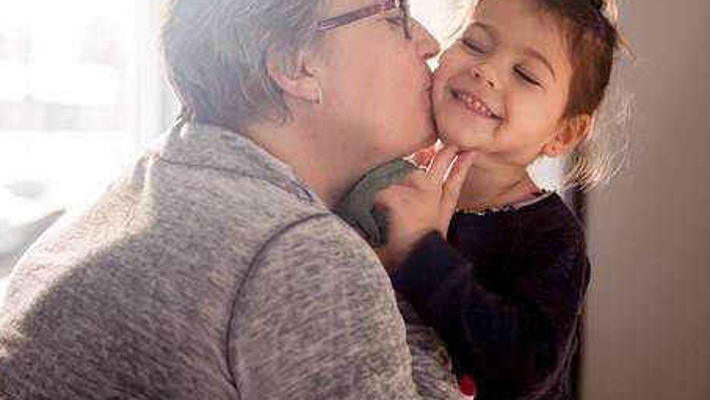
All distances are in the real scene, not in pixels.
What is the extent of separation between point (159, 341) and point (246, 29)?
36 cm

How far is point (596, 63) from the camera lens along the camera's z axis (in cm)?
177

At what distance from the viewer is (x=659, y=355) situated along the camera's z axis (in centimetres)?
354

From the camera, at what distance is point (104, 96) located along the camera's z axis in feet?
8.58

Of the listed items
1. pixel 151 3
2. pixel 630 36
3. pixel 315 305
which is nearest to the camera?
pixel 315 305

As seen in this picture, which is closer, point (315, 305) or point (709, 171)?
point (315, 305)

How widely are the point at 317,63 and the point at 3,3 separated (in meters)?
1.34

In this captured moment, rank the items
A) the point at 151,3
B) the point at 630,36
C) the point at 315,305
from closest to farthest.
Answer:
the point at 315,305, the point at 151,3, the point at 630,36

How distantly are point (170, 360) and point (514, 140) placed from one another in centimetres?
74

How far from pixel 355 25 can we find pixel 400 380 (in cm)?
42

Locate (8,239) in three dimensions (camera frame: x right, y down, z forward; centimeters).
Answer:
(-70, 8, 248)

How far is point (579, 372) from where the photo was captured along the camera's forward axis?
11.0 ft

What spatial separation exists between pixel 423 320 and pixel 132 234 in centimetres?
39

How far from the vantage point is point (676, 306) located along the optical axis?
3.56m

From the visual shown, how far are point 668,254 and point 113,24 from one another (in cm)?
180

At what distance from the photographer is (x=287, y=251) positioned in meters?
1.08

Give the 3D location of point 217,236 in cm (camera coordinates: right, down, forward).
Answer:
(-12, 3, 109)

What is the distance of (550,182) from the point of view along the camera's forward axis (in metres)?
3.11

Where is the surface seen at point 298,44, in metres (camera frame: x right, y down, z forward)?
(-0.06, -0.17, 1.30)

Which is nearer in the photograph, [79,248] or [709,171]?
[79,248]

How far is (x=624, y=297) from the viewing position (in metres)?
3.45

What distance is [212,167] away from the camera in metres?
1.17

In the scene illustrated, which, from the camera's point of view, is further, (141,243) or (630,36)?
(630,36)
